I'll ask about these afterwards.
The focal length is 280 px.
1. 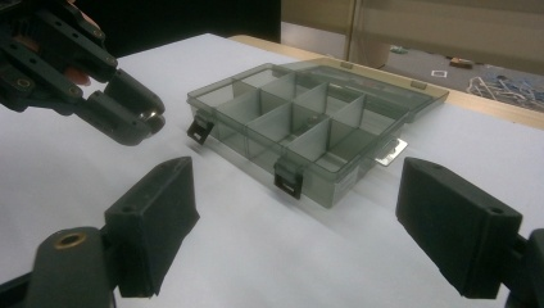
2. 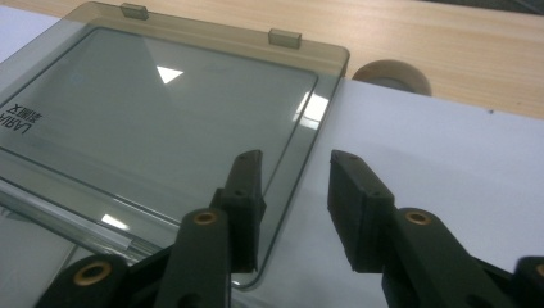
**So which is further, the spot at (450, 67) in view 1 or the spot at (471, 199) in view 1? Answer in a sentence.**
Seen from the camera, of the spot at (450, 67) in view 1 and the spot at (471, 199) in view 1 the further one is the spot at (450, 67) in view 1.

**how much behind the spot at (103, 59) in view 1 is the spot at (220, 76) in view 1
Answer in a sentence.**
The difference in camera distance, the spot at (220, 76) in view 1 minus the spot at (103, 59) in view 1, is 266 mm.

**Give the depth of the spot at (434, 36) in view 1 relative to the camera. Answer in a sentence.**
From where the picture was taken, the spot at (434, 36) in view 1 is about 1447 mm away.

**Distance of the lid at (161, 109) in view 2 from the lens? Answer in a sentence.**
The camera's distance to the lid at (161, 109) in view 2 comes out to 166 mm.

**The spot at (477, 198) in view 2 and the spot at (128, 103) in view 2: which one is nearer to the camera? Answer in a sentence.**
Weighing the spot at (477, 198) in view 2 against the spot at (128, 103) in view 2 for camera distance, the nearer is the spot at (477, 198) in view 2.

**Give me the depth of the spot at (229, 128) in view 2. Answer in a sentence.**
Along the camera's viewing axis, the spot at (229, 128) in view 2 is 154 mm out.

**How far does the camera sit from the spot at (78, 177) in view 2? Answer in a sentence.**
From the lens, the spot at (78, 177) in view 2 is about 154 mm away.

